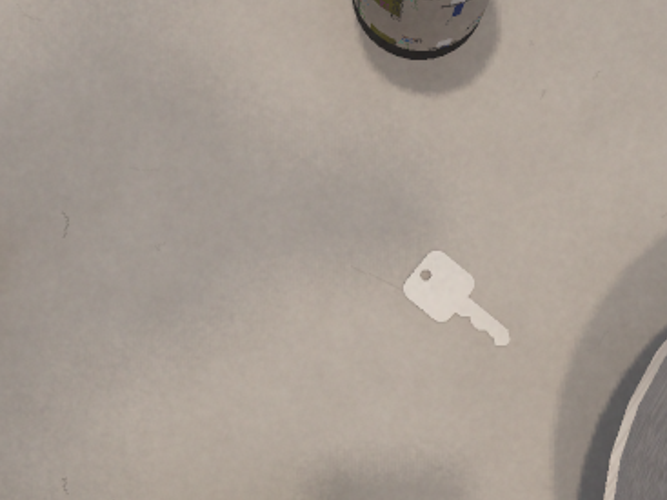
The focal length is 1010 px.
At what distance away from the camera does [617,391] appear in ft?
1.167

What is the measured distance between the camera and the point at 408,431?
0.357 meters

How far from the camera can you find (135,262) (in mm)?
362

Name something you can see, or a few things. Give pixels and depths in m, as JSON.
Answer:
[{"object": "key", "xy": [449, 295], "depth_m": 0.356}]

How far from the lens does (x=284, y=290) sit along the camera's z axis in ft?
1.182

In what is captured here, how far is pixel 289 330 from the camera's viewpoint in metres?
0.360

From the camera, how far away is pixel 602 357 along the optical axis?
1.169 feet

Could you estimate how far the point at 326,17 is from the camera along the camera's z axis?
1.191ft
